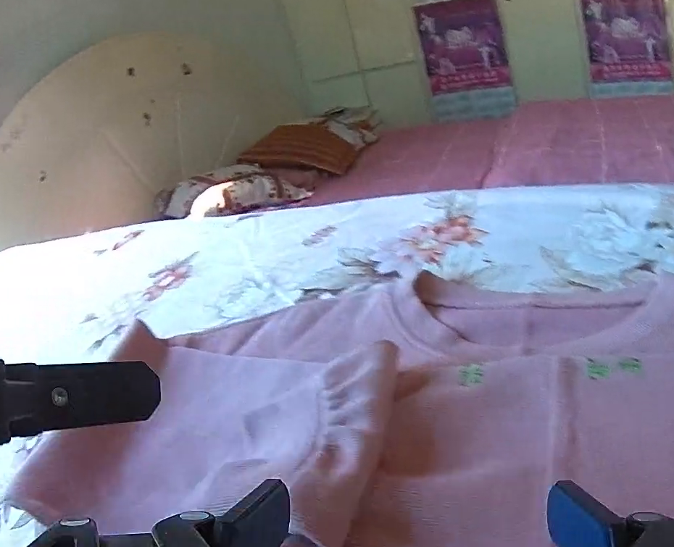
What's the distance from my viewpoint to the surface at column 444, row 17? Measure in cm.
233.0 centimetres

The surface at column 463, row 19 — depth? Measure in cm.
230.3 centimetres

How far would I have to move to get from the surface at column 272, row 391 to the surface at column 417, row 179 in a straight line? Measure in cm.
132.0 centimetres

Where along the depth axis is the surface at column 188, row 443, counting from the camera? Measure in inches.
12.7 inches

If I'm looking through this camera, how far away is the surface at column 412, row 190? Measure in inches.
58.8 inches

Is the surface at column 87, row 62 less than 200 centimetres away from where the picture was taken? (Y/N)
Y

